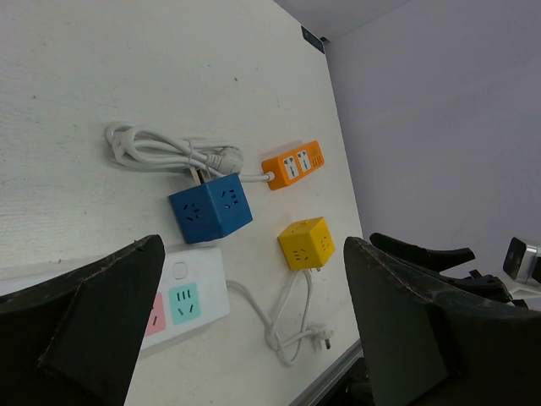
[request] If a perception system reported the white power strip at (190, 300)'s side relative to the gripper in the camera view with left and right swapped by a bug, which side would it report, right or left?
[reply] right
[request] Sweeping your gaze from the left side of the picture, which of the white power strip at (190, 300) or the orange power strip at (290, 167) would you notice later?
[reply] the orange power strip
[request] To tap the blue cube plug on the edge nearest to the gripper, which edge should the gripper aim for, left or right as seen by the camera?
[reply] right
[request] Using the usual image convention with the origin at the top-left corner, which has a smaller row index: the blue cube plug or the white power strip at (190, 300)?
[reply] the blue cube plug
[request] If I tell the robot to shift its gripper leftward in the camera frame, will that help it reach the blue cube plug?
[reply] yes
